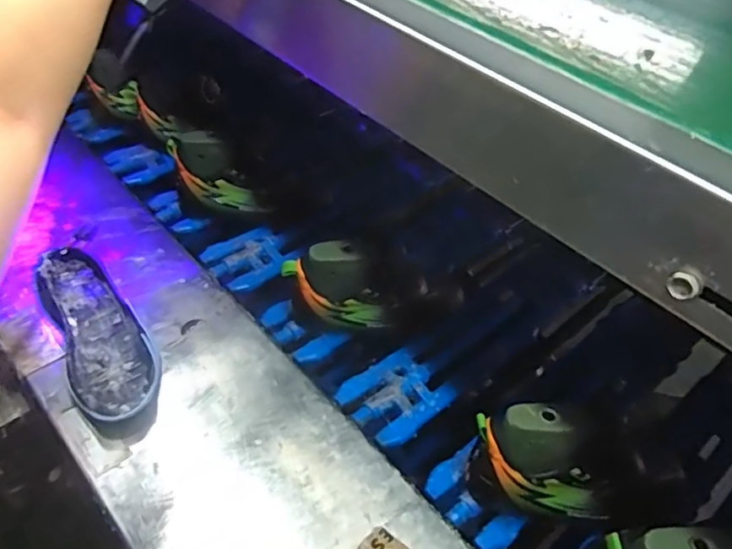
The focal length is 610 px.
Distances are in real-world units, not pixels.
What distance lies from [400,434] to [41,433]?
45.0 centimetres

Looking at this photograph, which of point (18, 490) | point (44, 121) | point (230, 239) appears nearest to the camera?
point (44, 121)

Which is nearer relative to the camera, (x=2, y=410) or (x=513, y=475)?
(x=513, y=475)

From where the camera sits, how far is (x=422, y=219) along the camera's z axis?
95.0 centimetres

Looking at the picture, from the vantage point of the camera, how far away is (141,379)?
0.628 meters

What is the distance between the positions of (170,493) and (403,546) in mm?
219

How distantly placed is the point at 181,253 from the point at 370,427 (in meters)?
0.334

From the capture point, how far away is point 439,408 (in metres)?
0.715

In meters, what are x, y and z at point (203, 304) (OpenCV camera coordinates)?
(-0.199, 0.037, 0.726)

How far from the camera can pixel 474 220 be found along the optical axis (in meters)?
0.938

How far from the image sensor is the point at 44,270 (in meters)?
0.669

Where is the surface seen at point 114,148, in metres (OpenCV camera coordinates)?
(-0.427, -0.215, 1.001)

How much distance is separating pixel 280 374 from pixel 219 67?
1.976ft

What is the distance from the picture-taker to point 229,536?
1.770ft

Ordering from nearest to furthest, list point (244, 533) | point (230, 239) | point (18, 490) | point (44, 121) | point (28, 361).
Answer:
point (44, 121)
point (244, 533)
point (28, 361)
point (18, 490)
point (230, 239)

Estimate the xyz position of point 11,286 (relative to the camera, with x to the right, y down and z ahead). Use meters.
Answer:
(-0.423, 0.015, 0.695)

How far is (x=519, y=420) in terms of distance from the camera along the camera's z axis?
55.8cm

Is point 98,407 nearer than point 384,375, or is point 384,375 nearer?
point 98,407

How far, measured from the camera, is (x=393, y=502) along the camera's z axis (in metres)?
0.581

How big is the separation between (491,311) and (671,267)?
0.477 metres

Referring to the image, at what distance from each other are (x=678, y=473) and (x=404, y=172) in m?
0.575

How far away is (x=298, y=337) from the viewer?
0.749 meters

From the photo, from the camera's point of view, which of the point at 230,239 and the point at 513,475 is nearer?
the point at 513,475
